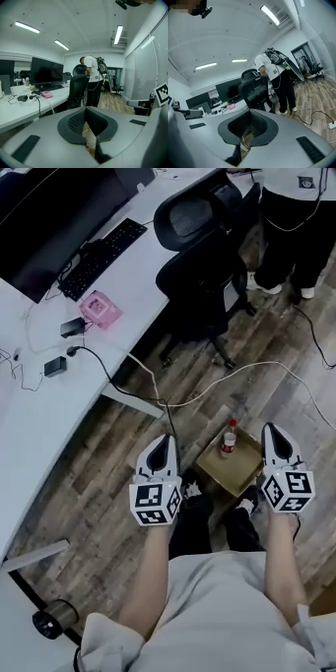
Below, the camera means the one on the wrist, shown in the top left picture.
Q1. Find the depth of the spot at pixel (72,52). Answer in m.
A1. 3.645 m

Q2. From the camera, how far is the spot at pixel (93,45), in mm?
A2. 3048 mm

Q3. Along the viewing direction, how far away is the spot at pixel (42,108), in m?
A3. 0.284 m

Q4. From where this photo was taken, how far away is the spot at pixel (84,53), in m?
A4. 3.383 m

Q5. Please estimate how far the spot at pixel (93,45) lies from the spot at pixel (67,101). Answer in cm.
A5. 403.3 cm

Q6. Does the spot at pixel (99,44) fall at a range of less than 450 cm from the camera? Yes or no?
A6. yes

